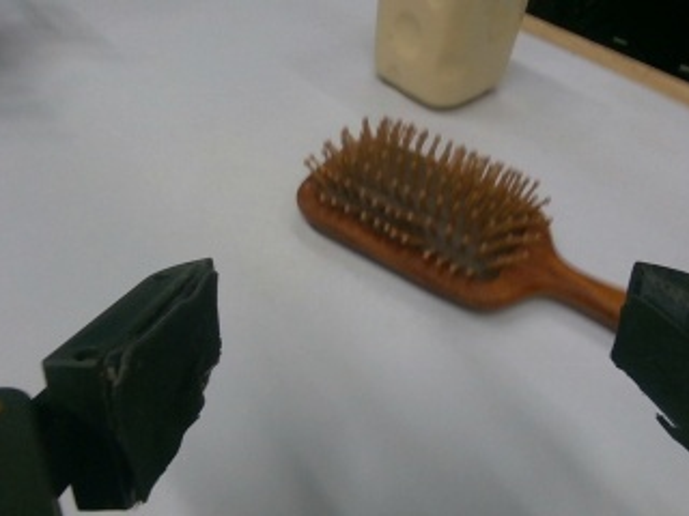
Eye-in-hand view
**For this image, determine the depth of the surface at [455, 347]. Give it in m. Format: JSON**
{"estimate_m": 0.207}

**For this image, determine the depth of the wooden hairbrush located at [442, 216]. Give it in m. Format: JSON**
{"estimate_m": 0.224}

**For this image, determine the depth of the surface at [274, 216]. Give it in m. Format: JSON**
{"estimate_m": 0.258}

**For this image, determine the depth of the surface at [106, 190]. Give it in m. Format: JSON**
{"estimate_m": 0.265}

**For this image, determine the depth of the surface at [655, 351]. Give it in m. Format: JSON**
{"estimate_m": 0.077}

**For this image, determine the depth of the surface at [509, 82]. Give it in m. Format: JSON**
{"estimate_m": 0.379}

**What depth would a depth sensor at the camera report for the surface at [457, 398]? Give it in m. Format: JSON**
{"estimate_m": 0.191}

